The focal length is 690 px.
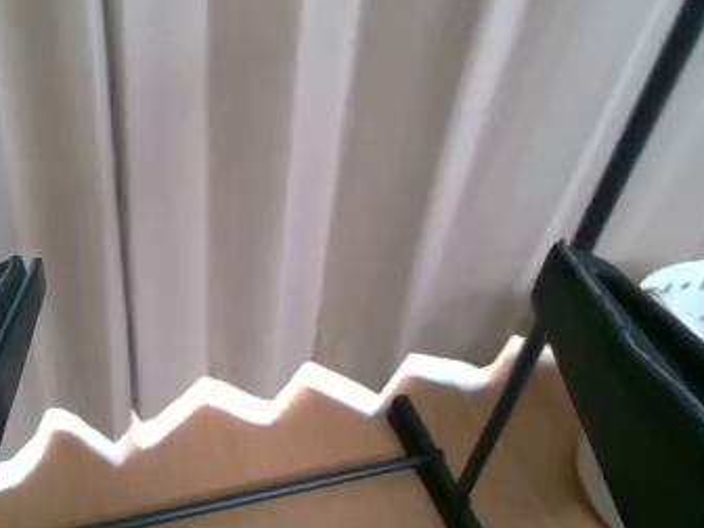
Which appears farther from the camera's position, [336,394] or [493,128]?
[336,394]

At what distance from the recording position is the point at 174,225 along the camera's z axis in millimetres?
836

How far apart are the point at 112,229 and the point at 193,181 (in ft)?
0.389

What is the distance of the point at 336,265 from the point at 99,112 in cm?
45.9

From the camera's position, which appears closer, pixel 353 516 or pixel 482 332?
pixel 353 516

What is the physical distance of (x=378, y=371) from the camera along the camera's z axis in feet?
3.839

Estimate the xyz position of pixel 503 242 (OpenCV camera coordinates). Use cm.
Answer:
(22.7, -3.3, 110.9)

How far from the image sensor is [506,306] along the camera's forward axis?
1.205m

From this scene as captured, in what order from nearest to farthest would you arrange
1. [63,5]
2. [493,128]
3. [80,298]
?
1. [63,5]
2. [80,298]
3. [493,128]

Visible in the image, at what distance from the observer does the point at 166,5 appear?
2.186ft

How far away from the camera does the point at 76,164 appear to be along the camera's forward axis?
0.706 meters

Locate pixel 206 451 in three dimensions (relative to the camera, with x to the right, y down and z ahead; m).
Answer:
(-0.227, 0.292, 1.031)

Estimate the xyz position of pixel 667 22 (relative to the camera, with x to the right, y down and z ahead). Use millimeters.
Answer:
(397, -309, 971)

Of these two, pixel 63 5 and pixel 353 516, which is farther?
pixel 353 516

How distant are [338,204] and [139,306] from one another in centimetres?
30.9

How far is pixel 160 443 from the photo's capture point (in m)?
1.029

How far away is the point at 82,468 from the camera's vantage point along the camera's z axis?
3.165 feet

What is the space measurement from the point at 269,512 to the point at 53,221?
1.693 feet

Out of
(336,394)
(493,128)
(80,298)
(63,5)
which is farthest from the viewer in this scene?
(336,394)

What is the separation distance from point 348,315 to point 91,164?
51.6 cm

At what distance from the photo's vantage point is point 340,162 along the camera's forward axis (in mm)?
925

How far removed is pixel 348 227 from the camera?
99.2 cm

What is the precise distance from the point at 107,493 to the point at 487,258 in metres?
0.683
